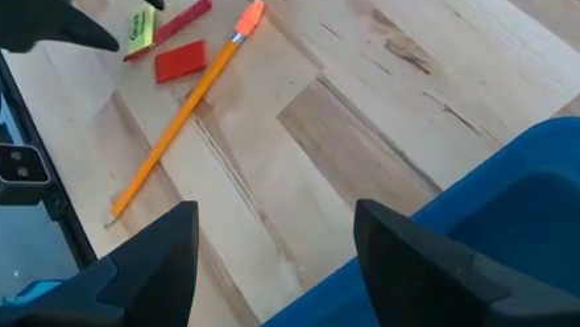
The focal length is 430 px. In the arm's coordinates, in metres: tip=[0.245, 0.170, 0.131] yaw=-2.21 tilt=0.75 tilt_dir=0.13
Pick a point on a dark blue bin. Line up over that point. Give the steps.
Dark blue bin: at (547, 208)
Spot straight below the gripper: (406, 215)
Error right in the picture ≈ 0.062 m
Error up in the picture ≈ 0.004 m
Picture right, in the arm's axes = (cos(yaw), sin(yaw)) = (cos(-2.21), sin(-2.21)) = (-0.597, -0.803)
Picture up, in the arm's axes = (-sin(yaw), cos(yaw)) = (0.803, -0.597)
Move = error right × picture right + error up × picture up = 0.062 × (-0.597, -0.803) + 0.004 × (0.803, -0.597) = (-0.034, -0.052) m
Target = tip + move = (0.245, 0.170) + (-0.034, -0.052) = (0.211, 0.118) m
Length of the move = √((-0.034)² + (-0.052)²) = 0.062 m
Lined up to begin with (within 0.02 m)? 0.062 ≥ 0.02, so no
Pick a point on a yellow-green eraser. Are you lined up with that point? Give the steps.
Yellow-green eraser: at (141, 36)
Spot straight below the gripper: (406, 215)
Error right in the picture ≈ -0.190 m
Error up in the picture ≈ 0.140 m
Picture right, in the arm's axes = (cos(yaw), sin(yaw)) = (cos(-2.21), sin(-2.21)) = (-0.597, -0.803)
Picture up, in the arm's axes = (-sin(yaw), cos(yaw)) = (0.803, -0.597)
Move = error right × picture right + error up × picture up = -0.190 × (-0.597, -0.803) + 0.140 × (0.803, -0.597) = (0.226, 0.069) m
Target = tip + move = (0.245, 0.170) + (0.226, 0.069) = (0.471, 0.239) m
Length of the move = √(0.226² + 0.069²) = 0.236 m
Lined up (within 0.02 m)? 0.236 ≥ 0.02, so no
